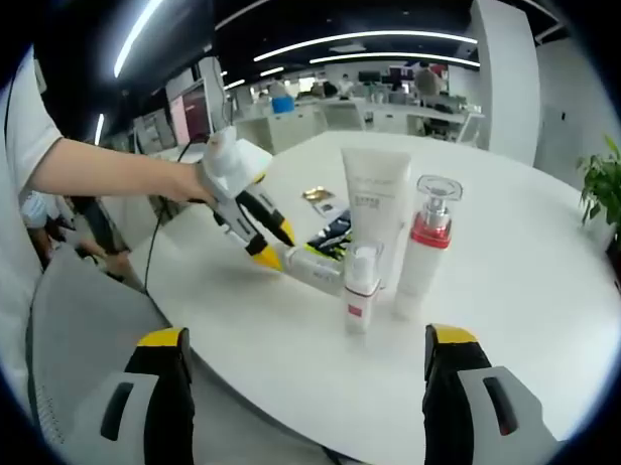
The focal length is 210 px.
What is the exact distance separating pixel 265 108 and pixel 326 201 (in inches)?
123.74

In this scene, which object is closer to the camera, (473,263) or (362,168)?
(362,168)

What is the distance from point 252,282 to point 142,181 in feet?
0.731

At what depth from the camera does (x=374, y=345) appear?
8.28 inches

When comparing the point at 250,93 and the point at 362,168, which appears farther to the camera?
the point at 250,93

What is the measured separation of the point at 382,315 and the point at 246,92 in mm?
5677

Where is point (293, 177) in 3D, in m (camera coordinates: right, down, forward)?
(-0.049, -0.164, 0.623)

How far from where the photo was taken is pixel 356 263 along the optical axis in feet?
0.548

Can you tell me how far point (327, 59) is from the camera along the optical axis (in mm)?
4080

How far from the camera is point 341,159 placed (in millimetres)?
704

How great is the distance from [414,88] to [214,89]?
418.2cm

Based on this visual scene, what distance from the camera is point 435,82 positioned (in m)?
2.761

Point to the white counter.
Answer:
[512,295]

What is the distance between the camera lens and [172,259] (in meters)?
0.390

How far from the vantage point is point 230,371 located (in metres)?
0.200

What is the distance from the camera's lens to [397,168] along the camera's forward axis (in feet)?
0.508

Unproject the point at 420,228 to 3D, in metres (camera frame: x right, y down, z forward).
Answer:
(0.092, -0.003, 0.163)

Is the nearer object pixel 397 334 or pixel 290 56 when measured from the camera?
pixel 397 334
